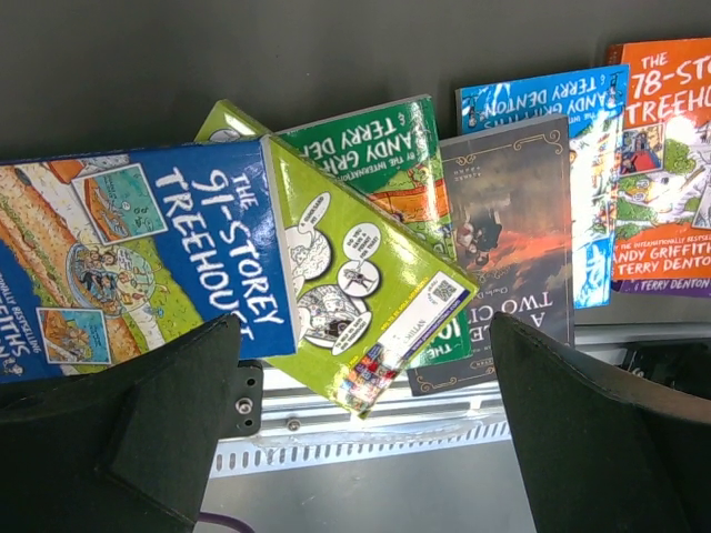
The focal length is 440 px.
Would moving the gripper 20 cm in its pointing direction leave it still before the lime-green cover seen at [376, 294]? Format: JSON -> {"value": false}
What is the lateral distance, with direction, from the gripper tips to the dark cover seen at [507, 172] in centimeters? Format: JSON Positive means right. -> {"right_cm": 9.8}
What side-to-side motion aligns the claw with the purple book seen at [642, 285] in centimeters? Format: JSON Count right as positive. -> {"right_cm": 27.7}
